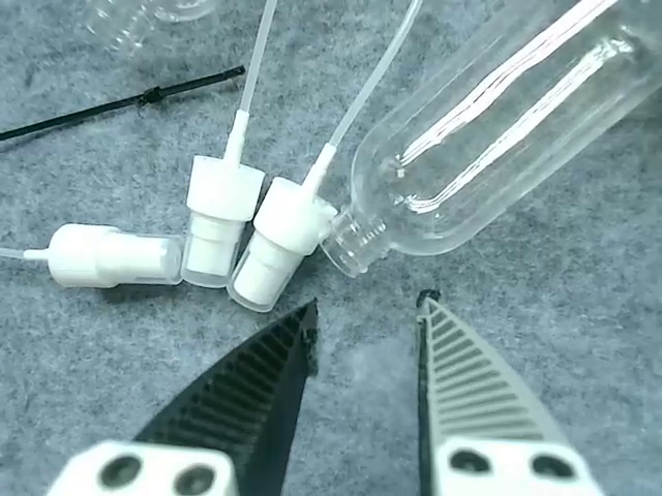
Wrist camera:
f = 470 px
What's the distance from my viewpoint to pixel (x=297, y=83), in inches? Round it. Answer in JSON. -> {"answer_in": 6}
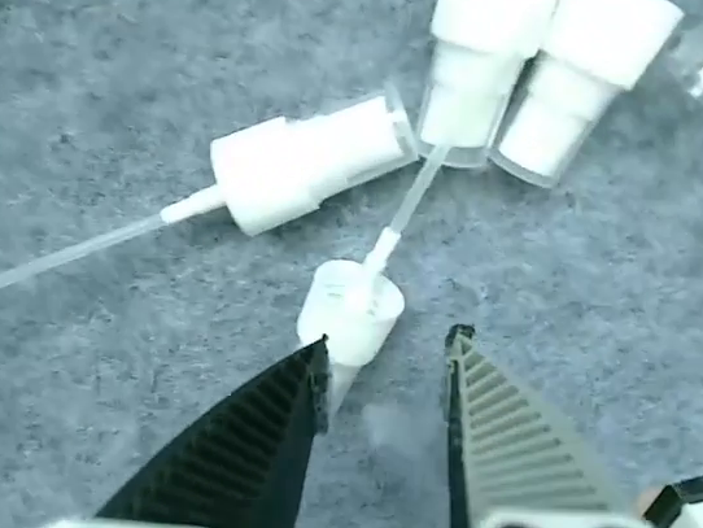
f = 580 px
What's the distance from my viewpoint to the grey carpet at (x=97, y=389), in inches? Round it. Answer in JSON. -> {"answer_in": 7}
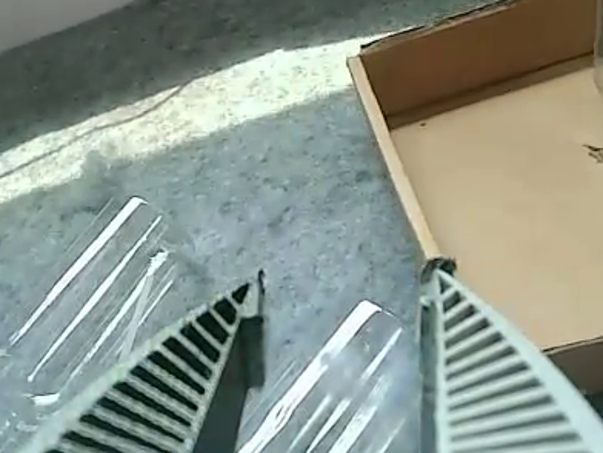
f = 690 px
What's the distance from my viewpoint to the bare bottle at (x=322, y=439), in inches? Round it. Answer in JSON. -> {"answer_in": 9}
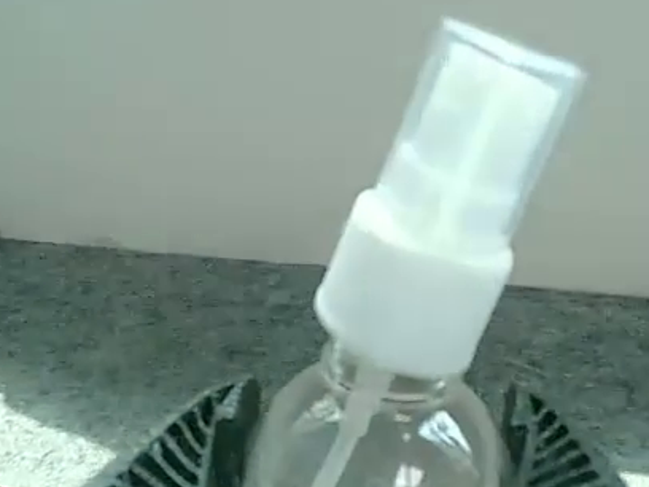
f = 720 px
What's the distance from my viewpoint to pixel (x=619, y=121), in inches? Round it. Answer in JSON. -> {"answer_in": 11}
